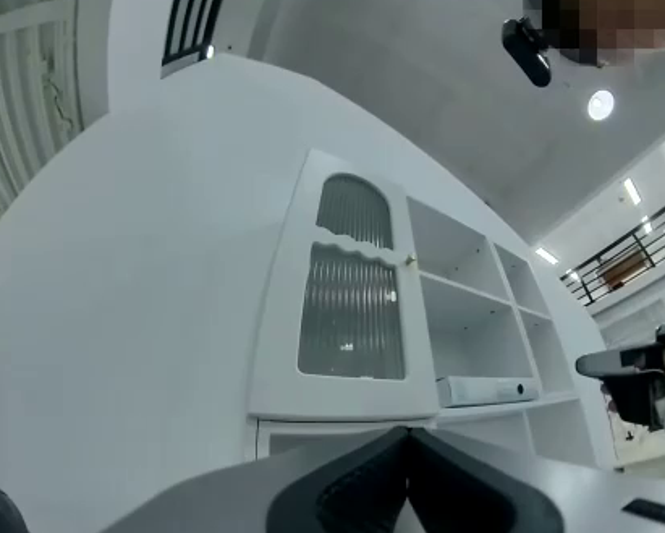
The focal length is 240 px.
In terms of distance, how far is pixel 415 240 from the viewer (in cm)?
88.1

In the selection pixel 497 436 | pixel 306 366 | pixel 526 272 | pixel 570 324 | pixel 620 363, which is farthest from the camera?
pixel 570 324

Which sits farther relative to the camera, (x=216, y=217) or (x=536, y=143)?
(x=536, y=143)

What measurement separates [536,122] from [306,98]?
13.786 feet

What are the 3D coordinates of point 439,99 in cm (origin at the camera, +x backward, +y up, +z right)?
(-365.8, 295.5, 162.7)

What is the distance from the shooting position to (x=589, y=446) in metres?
0.370

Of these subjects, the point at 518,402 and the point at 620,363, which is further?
the point at 518,402

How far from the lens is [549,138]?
3193 mm

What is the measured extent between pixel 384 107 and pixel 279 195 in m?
4.090

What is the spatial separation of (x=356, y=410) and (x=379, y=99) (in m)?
4.798

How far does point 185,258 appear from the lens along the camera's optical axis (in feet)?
2.174

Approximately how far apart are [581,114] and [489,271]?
15.920 ft

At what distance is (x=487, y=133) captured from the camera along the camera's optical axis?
3728mm

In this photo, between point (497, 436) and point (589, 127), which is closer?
point (497, 436)

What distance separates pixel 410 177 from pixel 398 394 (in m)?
1.369

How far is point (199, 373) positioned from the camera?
19.85 inches

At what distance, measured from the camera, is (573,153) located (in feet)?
10.060

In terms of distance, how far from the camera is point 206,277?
0.648 meters

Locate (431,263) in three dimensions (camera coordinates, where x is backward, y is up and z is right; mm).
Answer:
(-962, 22, 403)

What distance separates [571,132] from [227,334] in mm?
5588

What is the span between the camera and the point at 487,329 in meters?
0.682

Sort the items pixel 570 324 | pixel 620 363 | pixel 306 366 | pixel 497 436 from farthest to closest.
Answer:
pixel 570 324 > pixel 497 436 > pixel 306 366 > pixel 620 363

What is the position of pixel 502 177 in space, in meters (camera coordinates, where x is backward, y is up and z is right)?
(-4.118, 1.954, 3.256)
